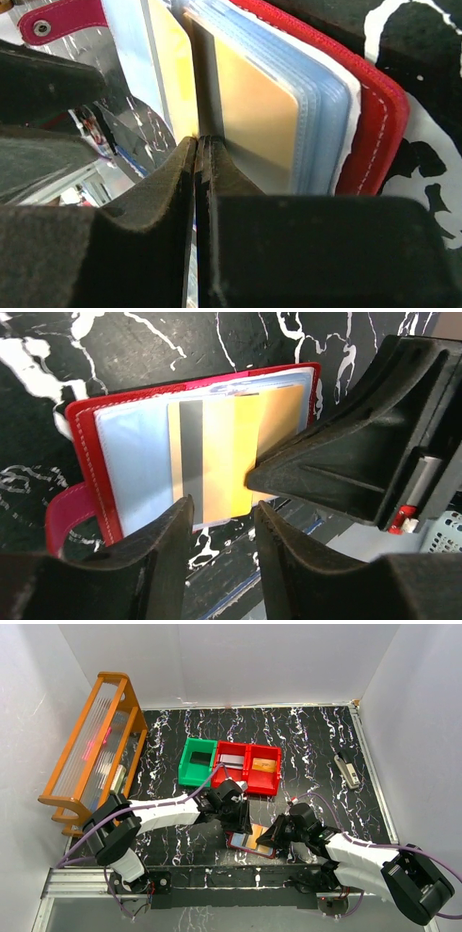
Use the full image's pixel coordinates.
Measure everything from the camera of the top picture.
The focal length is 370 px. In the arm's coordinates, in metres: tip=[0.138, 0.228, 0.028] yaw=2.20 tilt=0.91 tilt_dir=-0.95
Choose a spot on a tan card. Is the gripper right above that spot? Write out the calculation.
Tan card: at (251, 97)
Where the gripper would land: (231, 121)
Error right in the picture ≈ 0.022 m
Error up in the picture ≈ 0.045 m
Picture right, in the arm's axes = (cos(yaw), sin(yaw)) = (cos(2.20), sin(2.20)) = (-0.589, 0.808)
Picture up, in the arm's axes = (-sin(yaw), cos(yaw)) = (-0.808, -0.589)
Move = error right * picture right + error up * picture up = 0.022 * (-0.589, 0.808) + 0.045 * (-0.808, -0.589) = (-0.049, -0.009) m
Goal = tip + move = (0.138, 0.228) + (-0.049, -0.009) = (0.089, 0.219) m
Length of the move = sqrt((-0.049)^2 + (-0.009)^2) = 0.050 m
Lined up (within 0.02 m)? 0.050 >= 0.02, so no
